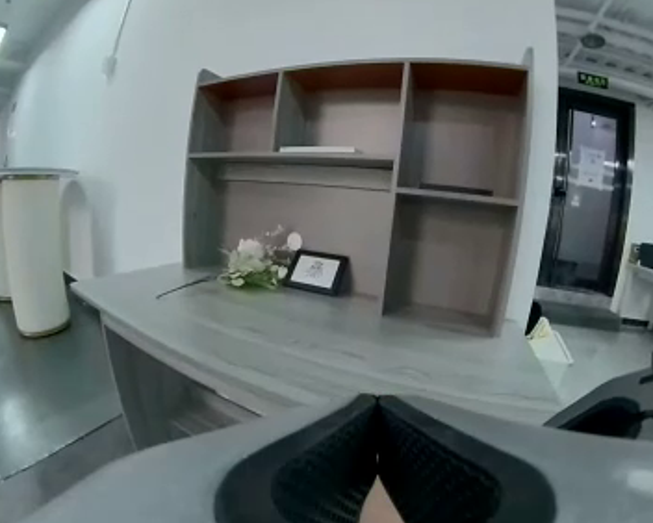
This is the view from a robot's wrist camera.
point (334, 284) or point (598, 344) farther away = point (598, 344)
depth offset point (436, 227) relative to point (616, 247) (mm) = -1684
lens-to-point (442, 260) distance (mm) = 646
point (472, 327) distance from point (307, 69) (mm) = 711
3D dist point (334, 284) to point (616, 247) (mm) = 3843
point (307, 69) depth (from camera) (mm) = 599
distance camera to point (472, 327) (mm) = 544
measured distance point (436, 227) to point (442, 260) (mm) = 84
